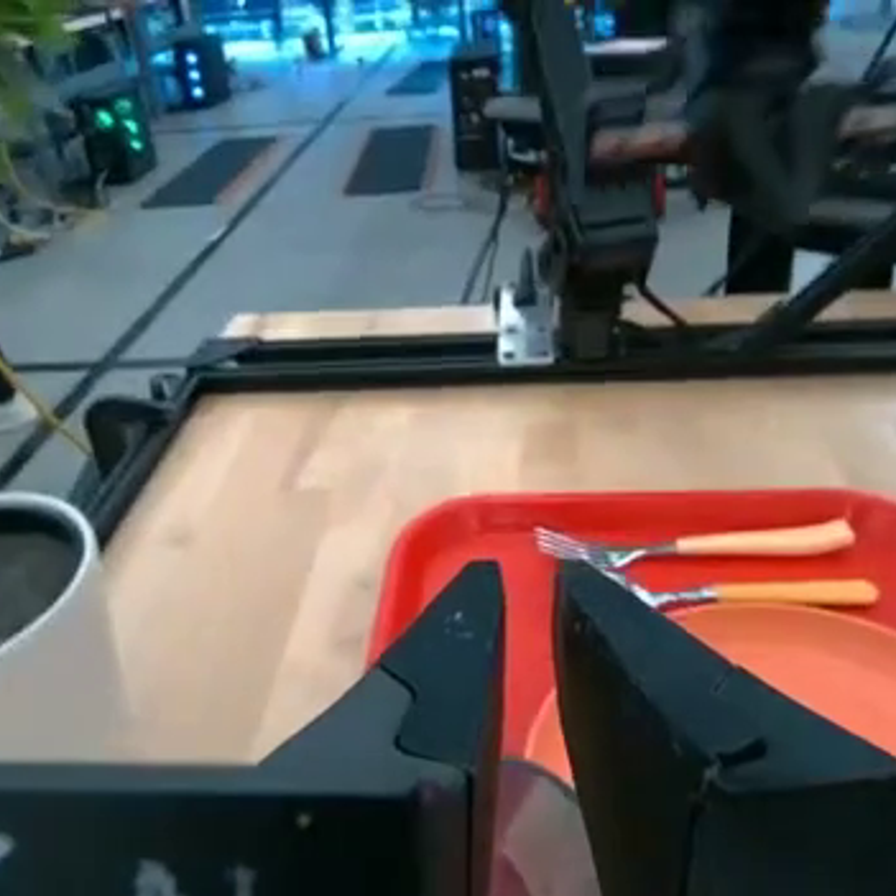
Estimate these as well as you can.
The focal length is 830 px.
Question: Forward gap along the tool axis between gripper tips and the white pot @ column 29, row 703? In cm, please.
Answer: Approx. 19.5 centimetres.

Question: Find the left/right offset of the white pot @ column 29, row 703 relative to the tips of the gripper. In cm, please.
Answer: 18.8 centimetres to the left.

